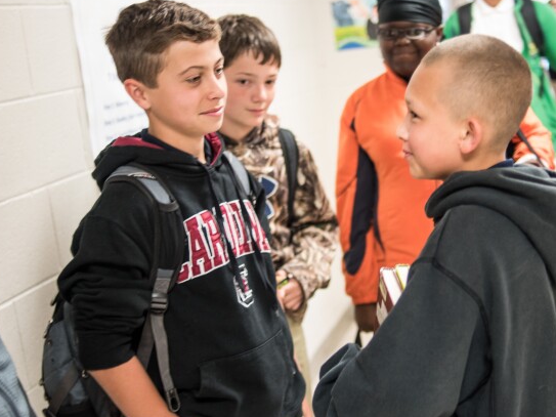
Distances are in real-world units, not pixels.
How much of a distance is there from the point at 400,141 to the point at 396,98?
0.49ft

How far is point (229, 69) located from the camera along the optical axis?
199cm

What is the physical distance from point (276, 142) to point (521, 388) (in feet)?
3.69

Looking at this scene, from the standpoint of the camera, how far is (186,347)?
153 centimetres

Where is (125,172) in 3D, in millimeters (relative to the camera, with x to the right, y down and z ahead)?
(-295, -70, 1490)

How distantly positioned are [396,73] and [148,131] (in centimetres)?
86

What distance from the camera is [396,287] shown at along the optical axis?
1311 mm

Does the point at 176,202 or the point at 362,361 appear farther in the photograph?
the point at 176,202

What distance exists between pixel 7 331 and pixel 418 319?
1.01 metres

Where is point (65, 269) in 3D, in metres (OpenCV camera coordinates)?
(-0.40, 0.11, 1.44)

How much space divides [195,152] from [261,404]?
552 mm

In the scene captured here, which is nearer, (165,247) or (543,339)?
(543,339)

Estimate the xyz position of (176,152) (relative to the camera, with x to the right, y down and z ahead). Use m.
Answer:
(-0.20, -0.11, 1.54)

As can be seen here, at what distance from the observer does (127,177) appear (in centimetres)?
147

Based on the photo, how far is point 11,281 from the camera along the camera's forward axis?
5.62ft

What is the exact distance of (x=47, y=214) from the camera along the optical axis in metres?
1.85

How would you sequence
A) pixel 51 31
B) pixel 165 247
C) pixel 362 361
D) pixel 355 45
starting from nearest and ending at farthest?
pixel 362 361, pixel 165 247, pixel 51 31, pixel 355 45

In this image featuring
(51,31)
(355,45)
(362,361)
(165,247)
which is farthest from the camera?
(355,45)

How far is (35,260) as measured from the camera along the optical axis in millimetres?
1804

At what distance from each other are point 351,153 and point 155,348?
952mm

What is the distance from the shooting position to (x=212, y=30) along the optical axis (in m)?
1.61

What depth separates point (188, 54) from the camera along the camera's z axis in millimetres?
1562

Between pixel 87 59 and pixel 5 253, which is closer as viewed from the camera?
pixel 5 253
